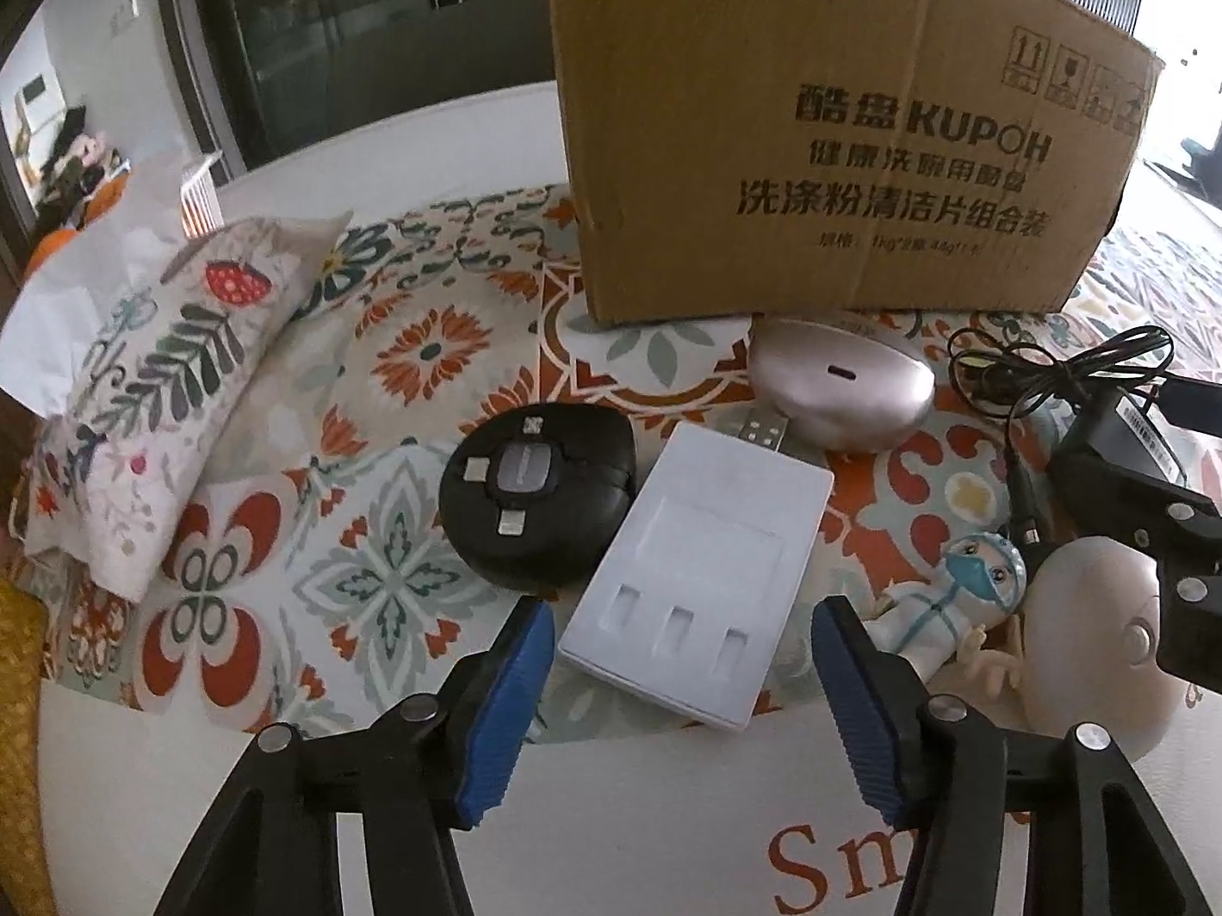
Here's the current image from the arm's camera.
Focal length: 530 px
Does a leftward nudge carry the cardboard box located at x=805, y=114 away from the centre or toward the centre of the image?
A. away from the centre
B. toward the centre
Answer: B. toward the centre
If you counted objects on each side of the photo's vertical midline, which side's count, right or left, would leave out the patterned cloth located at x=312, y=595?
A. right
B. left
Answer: A. right
